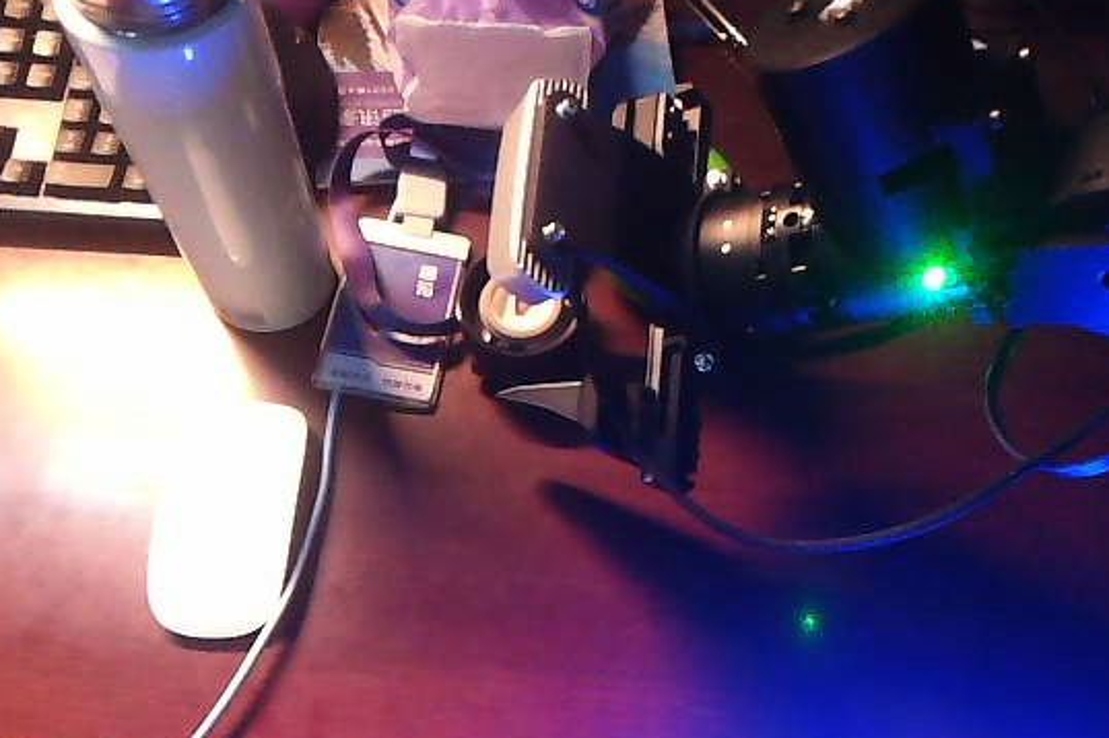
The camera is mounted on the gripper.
Quick one: is the white mouse under 5 in wide?
[A] No
[B] Yes
-> [B] Yes
Report the depth value at the white mouse.
[A] 9.5 in
[B] 16.4 in
[C] 5.5 in
-> [B] 16.4 in
How long is the white mouse please?
[A] 4.4 in
[B] 2.7 in
-> [A] 4.4 in
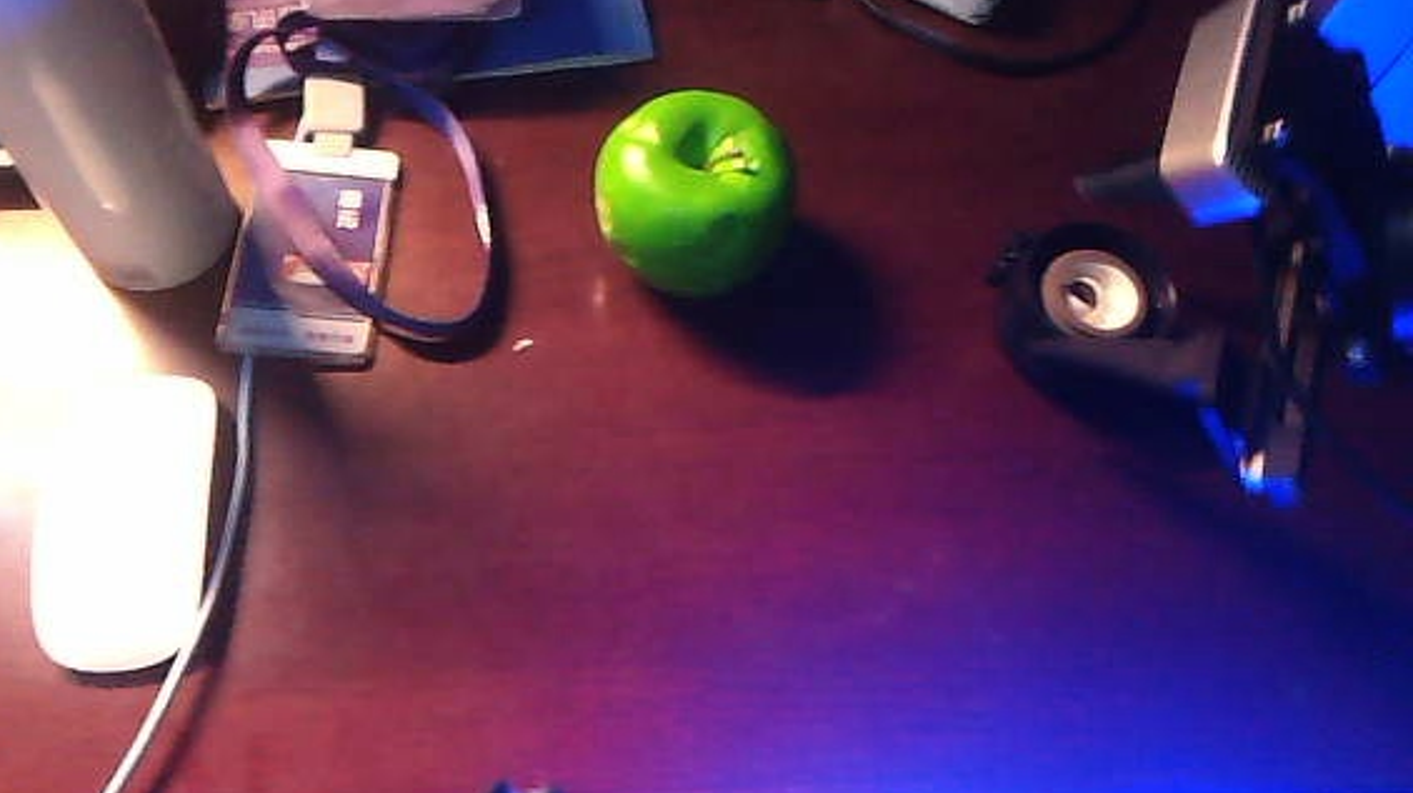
Quick one: is the apple under 5.2 in wide?
[A] Yes
[B] No
-> [A] Yes
Report the depth value at the apple.
[A] 17.1 in
[B] 8.2 in
-> [A] 17.1 in
